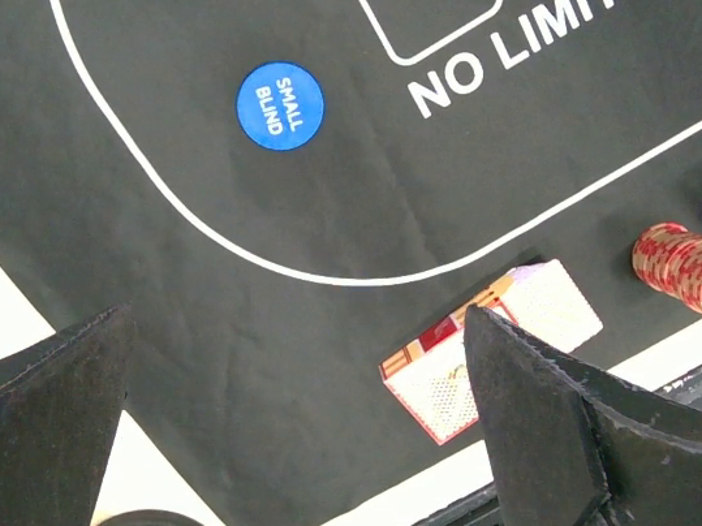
1. Does the direction the gripper faces take it within 0.04 m of the blue disc?
No.
2. Quick check: fingertips to the blue disc, along the approach axis, how far?
0.181 m.
